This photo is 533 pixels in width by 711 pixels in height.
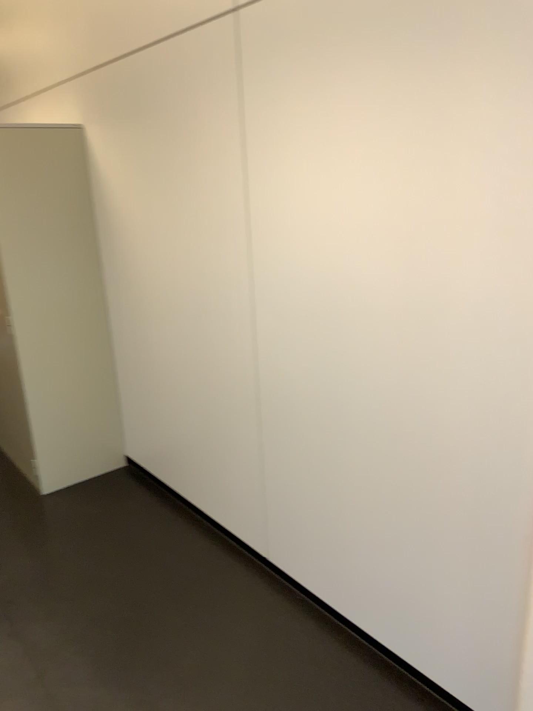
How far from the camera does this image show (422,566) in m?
1.78

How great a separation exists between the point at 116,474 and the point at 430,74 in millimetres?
2772

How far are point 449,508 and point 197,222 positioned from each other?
1437 mm

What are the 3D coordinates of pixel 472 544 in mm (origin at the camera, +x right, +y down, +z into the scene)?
(567, 539, 1616)

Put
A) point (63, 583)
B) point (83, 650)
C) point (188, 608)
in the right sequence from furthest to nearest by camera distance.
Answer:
1. point (63, 583)
2. point (188, 608)
3. point (83, 650)

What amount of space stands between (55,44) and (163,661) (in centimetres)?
298

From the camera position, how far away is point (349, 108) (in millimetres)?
1634

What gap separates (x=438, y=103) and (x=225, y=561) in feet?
6.62

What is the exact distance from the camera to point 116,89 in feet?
8.77

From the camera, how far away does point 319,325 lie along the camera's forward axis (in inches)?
75.8

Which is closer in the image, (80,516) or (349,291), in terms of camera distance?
(349,291)

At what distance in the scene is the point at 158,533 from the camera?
282cm

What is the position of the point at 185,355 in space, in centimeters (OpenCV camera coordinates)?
(-36, 4, 269)

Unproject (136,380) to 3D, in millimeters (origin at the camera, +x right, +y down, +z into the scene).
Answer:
(-704, 179, 3209)

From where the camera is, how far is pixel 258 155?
6.51 feet

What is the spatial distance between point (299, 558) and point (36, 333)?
5.80 ft

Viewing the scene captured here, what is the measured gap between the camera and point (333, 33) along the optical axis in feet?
5.34

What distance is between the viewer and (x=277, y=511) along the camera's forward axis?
2.37 meters

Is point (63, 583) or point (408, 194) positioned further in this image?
point (63, 583)

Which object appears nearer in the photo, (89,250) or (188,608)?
(188,608)

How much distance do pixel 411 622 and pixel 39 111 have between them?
3240 millimetres

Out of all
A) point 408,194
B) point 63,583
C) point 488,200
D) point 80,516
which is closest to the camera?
point 488,200

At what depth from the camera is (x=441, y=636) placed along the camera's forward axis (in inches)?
70.1
